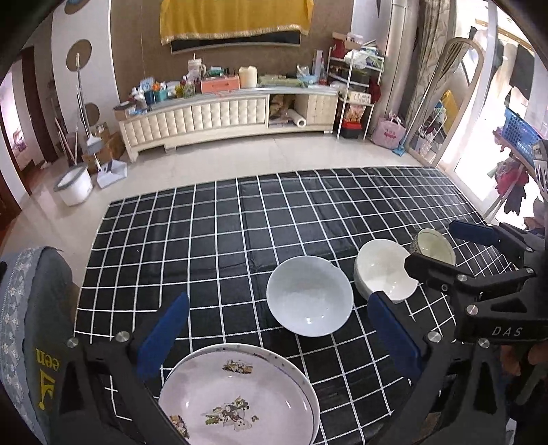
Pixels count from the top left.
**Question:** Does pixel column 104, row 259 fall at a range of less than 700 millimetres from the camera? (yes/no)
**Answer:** yes

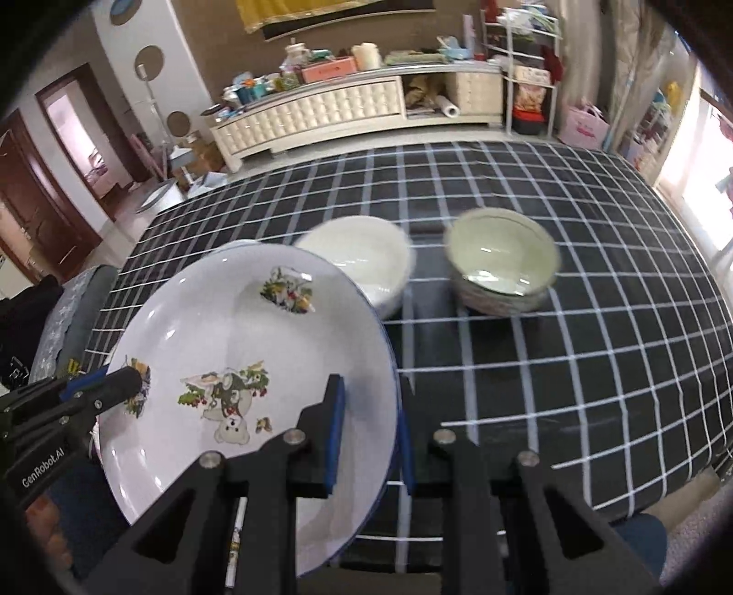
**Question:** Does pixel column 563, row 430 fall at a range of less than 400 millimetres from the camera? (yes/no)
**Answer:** yes

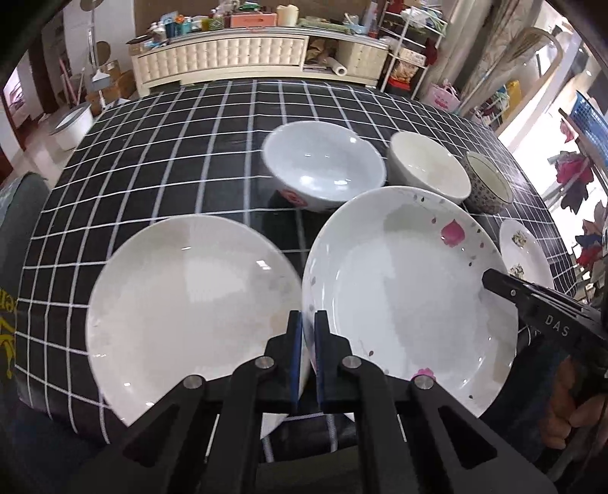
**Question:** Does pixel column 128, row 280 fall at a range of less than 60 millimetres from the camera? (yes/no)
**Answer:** no

